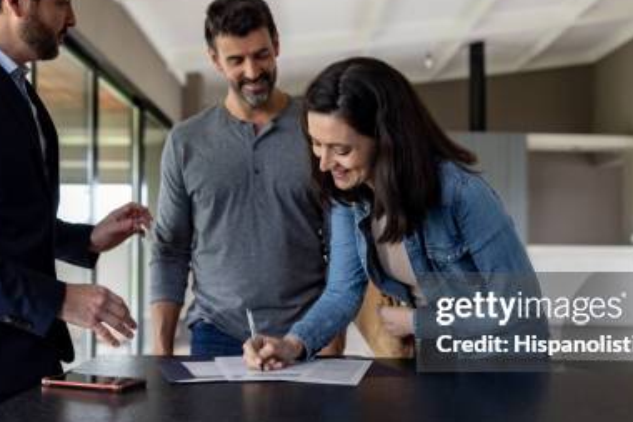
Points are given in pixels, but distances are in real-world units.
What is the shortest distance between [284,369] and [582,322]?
0.56 metres

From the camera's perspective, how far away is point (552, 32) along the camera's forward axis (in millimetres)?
9667

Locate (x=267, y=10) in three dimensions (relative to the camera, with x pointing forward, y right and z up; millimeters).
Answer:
(2336, -126, 512)

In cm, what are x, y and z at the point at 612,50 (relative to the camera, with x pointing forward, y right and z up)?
(1145, 373, 201)

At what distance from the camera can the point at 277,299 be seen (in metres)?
2.37

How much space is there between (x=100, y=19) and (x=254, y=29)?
3.49 metres

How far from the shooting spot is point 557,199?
11.9 metres

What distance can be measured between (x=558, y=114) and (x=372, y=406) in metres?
11.3

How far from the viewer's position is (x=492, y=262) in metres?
1.79

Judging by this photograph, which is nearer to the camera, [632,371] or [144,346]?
[632,371]

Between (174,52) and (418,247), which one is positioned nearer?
(418,247)

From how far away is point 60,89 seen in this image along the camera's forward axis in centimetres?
508

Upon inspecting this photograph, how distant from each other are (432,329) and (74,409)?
0.67m

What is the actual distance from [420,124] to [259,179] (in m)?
0.69

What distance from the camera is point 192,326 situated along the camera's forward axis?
247cm

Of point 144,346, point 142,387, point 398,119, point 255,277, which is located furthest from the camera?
point 144,346

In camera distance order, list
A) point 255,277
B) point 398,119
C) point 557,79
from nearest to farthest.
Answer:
point 398,119 → point 255,277 → point 557,79

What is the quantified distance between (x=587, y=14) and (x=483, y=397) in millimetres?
8372

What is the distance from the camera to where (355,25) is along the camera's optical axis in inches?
334

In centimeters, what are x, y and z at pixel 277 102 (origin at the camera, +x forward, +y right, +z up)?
(249, -11, 30)

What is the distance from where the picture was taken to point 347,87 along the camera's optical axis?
1815 millimetres

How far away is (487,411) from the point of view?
1330mm

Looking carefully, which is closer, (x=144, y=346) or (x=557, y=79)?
(x=144, y=346)
